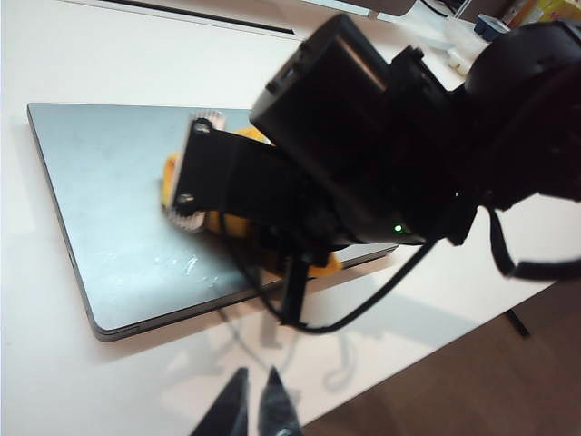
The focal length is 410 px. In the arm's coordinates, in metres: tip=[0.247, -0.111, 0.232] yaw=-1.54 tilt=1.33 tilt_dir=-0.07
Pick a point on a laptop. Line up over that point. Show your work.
Laptop: at (148, 276)
Spot straight below the gripper: below the image
Gap right in the image ≈ -0.038 m
Gap up in the image ≈ 0.150 m
Image right, in the arm's axes = (cos(yaw), sin(yaw)) = (cos(-1.54), sin(-1.54)) = (0.031, -1.000)
Image up, in the arm's axes = (-sin(yaw), cos(yaw)) = (1.000, 0.031)
Move = gap right * image right + gap up * image up = -0.038 * (0.031, -1.000) + 0.150 * (1.000, 0.031) = (0.149, 0.043) m
Goal = tip + move = (0.247, -0.111) + (0.149, 0.043) = (0.396, -0.068) m
Length of the move = sqrt(0.149^2 + 0.043^2) = 0.155 m
Lined up before moving (within 0.02 m)? 0.155 >= 0.02, so no
